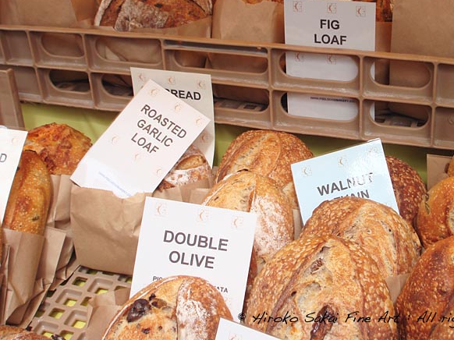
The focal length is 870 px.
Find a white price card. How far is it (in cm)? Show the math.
Pixel: (140, 143)
Opposite edges: (84, 186), (187, 105)
Apparent size = sqrt((187 - 84)**2 + (186 - 105)**2) = 131 px
True size ~ 16.2 cm
Distance from the camera = focal length * true size / apparent size = 870 * 16.2 / 131 = 107.6 cm
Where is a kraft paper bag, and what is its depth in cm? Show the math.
Pixel: (117, 223)
Opposite edges: (75, 243), (211, 181)
Apparent size = sqrt((211 - 75)**2 + (243 - 181)**2) = 149 px
True size ~ 17.9 cm
Distance from the camera = focal length * true size / apparent size = 870 * 17.9 / 149 = 104.5 cm
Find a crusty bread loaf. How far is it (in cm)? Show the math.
Pixel: (322, 293)
Opposite edges: (253, 288), (389, 298)
Apparent size = sqrt((389 - 253)**2 + (298 - 288)**2) = 136 px
True size ~ 12.5 cm
Distance from the camera = focal length * true size / apparent size = 870 * 12.5 / 136 = 80.0 cm
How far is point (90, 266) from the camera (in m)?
1.074
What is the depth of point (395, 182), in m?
1.000
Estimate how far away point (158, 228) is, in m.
0.925
